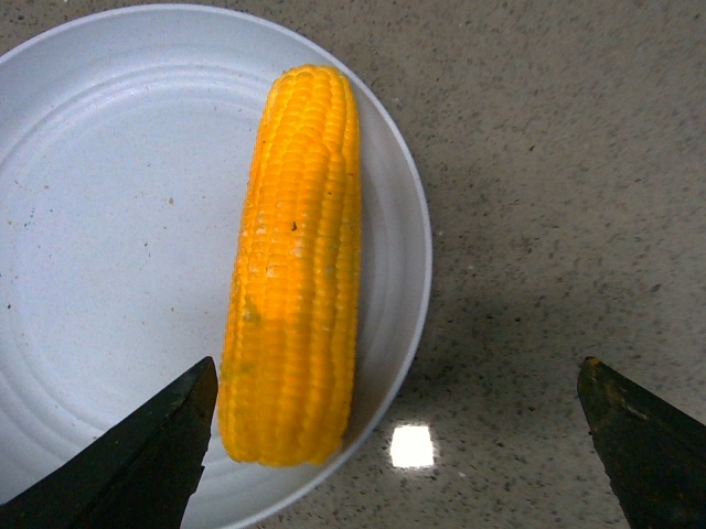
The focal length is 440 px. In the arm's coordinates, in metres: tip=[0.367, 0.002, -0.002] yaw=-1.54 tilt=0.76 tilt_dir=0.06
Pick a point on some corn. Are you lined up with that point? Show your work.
Corn: at (288, 364)
Going straight down, the gripper lands at: (376, 371)
Error right in the picture: about -0.030 m
Error up in the picture: about 0.002 m
Picture right, in the arm's axes = (cos(yaw), sin(yaw)) = (cos(-1.54), sin(-1.54)) = (0.031, -1.000)
Picture up, in the arm's axes = (-sin(yaw), cos(yaw)) = (1.000, 0.031)
Move = error right * picture right + error up * picture up = -0.030 * (0.031, -1.000) + 0.002 * (1.000, 0.031) = (0.001, 0.030) m
New position = tip + move = (0.367, 0.002) + (0.001, 0.030) = (0.368, 0.032) m
Length of the move = sqrt(0.001^2 + 0.030^2) = 0.030 m
Lined up (within 0.02 m)? 0.030 >= 0.02, so no
